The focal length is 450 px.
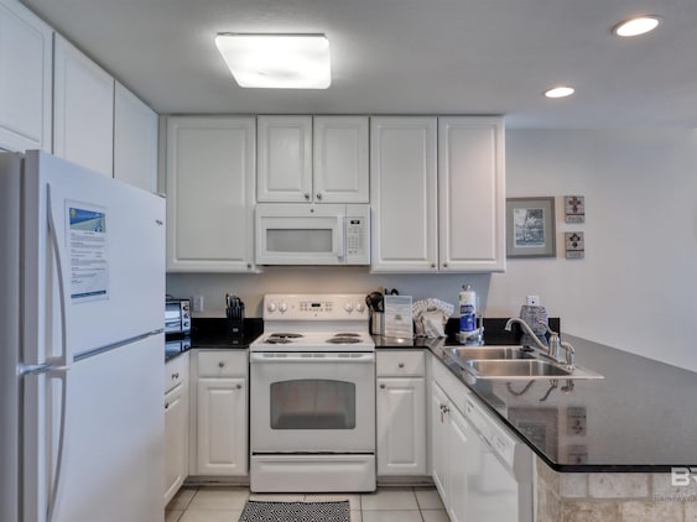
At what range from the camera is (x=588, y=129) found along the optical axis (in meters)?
3.11

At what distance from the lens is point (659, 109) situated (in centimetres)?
270

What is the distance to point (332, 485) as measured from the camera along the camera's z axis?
2.54 meters

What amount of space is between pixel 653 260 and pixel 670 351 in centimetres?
66

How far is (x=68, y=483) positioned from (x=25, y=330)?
0.47 metres

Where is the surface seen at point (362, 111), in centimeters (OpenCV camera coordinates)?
(9, -93, 277)

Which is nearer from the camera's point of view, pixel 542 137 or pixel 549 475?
pixel 549 475

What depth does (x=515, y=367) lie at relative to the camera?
7.32 feet

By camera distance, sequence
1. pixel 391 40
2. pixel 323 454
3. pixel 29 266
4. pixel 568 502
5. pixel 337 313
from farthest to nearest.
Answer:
pixel 337 313 → pixel 323 454 → pixel 391 40 → pixel 29 266 → pixel 568 502

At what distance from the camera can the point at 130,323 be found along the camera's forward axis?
5.35 feet

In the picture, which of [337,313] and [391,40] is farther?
[337,313]

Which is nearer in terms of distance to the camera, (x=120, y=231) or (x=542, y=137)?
(x=120, y=231)

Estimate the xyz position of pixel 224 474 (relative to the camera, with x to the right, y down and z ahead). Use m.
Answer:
(-0.71, 1.23, 2.58)

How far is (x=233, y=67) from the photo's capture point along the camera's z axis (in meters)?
1.98

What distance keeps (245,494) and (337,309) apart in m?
1.22

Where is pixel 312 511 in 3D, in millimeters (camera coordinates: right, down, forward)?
(-190, 1338, 2384)

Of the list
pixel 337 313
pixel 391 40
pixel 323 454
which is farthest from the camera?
pixel 337 313

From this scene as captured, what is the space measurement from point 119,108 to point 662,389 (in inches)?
109

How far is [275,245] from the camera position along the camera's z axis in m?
2.79

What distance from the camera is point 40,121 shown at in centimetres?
176

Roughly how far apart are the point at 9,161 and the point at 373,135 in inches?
78.0

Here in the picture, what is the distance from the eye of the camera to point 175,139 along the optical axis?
2.82 metres

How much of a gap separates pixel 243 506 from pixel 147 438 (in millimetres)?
951
